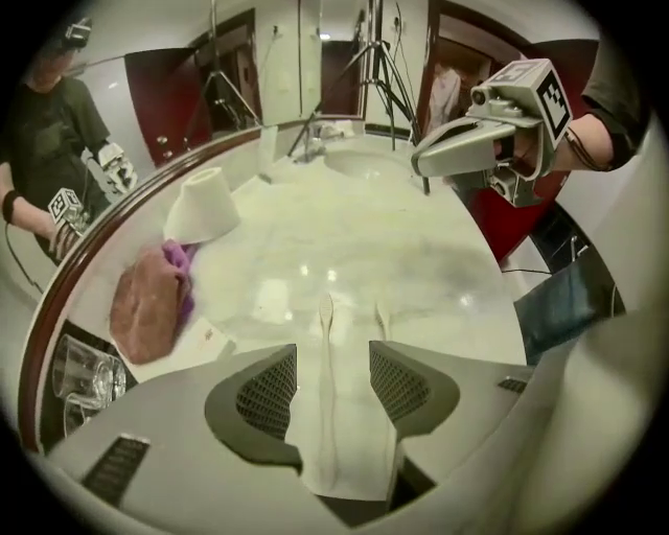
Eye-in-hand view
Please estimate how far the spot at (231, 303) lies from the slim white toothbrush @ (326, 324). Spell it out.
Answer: twelve centimetres
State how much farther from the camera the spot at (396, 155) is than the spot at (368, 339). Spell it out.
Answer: forty-eight centimetres
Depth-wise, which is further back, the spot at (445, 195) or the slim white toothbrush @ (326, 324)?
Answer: the spot at (445, 195)
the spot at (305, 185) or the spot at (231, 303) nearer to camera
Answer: the spot at (231, 303)
